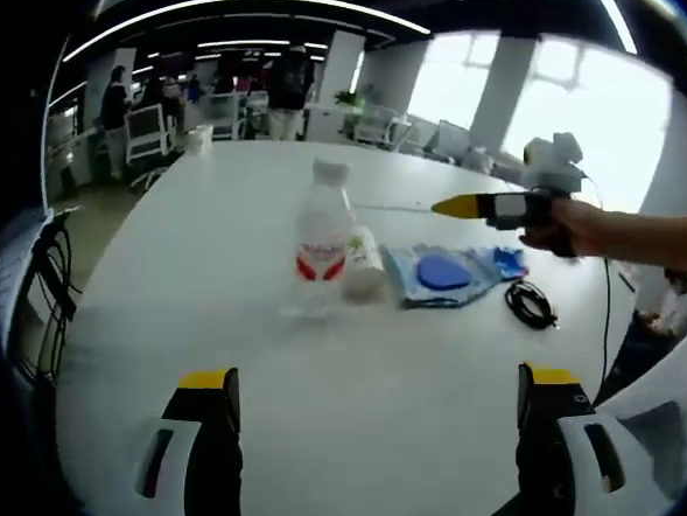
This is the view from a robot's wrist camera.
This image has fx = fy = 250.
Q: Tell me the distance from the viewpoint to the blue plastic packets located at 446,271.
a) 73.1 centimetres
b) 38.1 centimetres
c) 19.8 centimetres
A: b) 38.1 centimetres
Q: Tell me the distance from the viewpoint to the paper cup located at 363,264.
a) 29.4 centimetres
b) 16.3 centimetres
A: a) 29.4 centimetres
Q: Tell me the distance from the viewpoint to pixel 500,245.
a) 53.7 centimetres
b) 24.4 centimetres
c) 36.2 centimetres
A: a) 53.7 centimetres
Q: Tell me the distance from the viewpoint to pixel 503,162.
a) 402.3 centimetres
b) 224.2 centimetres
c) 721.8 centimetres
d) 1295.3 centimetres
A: b) 224.2 centimetres
